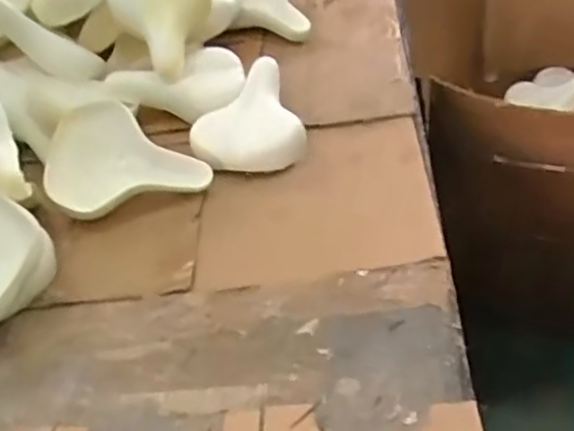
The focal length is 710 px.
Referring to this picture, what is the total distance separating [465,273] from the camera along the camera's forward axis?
1.657 m

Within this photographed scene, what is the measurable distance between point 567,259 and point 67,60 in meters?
1.117

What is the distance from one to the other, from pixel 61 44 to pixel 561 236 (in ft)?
3.583

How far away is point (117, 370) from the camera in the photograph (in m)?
0.921

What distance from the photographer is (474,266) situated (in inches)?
64.60

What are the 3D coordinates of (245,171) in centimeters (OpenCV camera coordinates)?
(-6.9, -7.2, 117.6)

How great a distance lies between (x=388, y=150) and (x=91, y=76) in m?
0.611

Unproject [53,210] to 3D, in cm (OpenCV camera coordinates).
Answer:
(-38.3, -0.8, 117.8)

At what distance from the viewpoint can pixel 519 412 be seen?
5.198 feet

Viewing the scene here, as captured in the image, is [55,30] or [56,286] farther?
[55,30]

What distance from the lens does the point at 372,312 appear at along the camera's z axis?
3.010 feet

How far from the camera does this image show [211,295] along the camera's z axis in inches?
39.73

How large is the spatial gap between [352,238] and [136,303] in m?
0.327

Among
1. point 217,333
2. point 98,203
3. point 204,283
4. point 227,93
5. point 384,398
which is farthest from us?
point 227,93

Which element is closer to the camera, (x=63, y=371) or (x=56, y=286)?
(x=63, y=371)

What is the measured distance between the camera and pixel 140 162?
1.169m

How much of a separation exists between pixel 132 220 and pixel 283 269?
28.1 centimetres

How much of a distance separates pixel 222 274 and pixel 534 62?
1.415 meters

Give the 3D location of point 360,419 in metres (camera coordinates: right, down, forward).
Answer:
(0.081, 0.227, 0.787)

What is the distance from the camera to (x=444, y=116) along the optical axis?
1.458 m

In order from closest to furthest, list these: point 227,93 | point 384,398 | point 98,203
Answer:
point 384,398 → point 98,203 → point 227,93

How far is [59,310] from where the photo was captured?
1.035 m

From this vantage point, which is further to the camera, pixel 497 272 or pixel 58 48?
pixel 497 272
